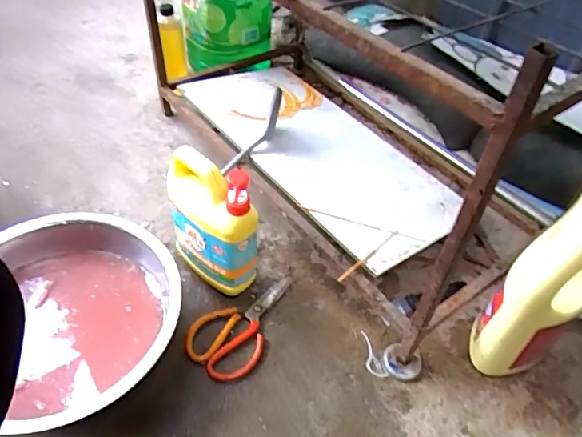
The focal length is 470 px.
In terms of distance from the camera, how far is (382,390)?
0.666 meters

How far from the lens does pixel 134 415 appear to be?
615mm

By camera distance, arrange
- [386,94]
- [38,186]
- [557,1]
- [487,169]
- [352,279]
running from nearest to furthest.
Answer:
[487,169]
[557,1]
[352,279]
[38,186]
[386,94]

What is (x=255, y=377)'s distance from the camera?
66.7cm

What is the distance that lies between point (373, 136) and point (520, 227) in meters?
0.348

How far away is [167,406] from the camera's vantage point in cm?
62.7

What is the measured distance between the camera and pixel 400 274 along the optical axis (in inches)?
32.70

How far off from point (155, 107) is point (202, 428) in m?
0.728

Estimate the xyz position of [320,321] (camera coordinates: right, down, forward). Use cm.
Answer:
(4.8, 16.3, 74.1)

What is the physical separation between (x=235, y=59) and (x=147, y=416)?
0.829 m

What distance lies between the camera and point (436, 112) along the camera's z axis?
42.68 inches

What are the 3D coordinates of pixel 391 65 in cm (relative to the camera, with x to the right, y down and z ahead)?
(9.8, -15.0, 45.6)

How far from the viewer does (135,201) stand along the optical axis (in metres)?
0.870

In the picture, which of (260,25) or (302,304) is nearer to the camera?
(302,304)

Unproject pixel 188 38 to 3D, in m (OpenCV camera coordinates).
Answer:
(-0.246, -0.430, 1.118)

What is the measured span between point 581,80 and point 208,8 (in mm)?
824

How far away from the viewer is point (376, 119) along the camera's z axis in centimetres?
108.8

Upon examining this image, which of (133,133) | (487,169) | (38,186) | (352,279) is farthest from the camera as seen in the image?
(133,133)

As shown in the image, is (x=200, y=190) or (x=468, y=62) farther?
(x=468, y=62)

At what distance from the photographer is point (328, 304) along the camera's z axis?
76.2cm

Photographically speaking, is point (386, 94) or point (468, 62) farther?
point (386, 94)

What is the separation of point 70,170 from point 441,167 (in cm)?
74.7

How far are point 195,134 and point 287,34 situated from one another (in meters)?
0.548
